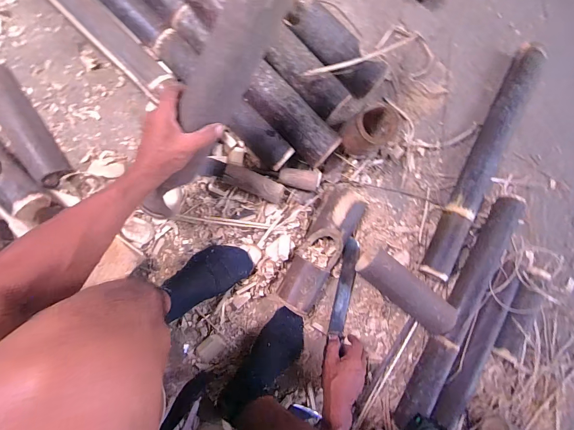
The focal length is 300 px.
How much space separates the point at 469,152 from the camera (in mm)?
728

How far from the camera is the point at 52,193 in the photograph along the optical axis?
58.9 cm

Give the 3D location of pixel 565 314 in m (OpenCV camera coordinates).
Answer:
(0.685, 0.244, 0.736)

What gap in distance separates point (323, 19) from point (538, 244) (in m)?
0.739

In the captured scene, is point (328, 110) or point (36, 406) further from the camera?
point (328, 110)

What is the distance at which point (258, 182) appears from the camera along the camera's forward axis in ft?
1.996

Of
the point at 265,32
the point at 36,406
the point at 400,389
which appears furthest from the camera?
the point at 400,389

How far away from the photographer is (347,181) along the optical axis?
2.219 feet

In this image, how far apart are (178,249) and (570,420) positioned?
100.9cm

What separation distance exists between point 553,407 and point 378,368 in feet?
1.453

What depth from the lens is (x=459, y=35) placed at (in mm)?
742

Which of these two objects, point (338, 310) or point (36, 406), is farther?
point (338, 310)

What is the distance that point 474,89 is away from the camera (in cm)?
73.0

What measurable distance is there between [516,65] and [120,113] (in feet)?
3.046

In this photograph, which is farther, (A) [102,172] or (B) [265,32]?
(A) [102,172]

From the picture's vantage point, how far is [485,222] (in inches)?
28.20

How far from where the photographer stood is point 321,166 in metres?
0.684

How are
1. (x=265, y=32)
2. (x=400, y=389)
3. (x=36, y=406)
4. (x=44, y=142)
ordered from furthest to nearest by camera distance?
(x=400, y=389) > (x=44, y=142) > (x=265, y=32) > (x=36, y=406)

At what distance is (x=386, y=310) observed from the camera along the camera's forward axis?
689mm

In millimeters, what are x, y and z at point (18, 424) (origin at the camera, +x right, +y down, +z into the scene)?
(-128, 100, 143)

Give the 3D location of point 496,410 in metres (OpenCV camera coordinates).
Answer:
(0.477, 0.445, 0.683)

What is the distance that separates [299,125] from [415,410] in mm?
630

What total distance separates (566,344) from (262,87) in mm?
930
